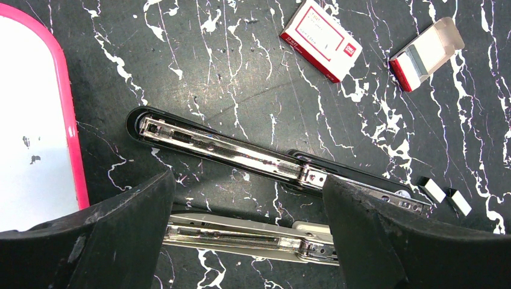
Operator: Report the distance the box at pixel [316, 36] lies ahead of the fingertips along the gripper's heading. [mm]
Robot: About 136 mm along the axis.
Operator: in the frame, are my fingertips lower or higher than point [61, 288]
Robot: The fingertips are higher in the frame.
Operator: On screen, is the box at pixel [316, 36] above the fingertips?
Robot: Yes.
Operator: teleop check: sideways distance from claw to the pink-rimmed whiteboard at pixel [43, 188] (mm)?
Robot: Probably 111 mm left.
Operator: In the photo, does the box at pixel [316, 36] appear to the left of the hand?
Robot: no
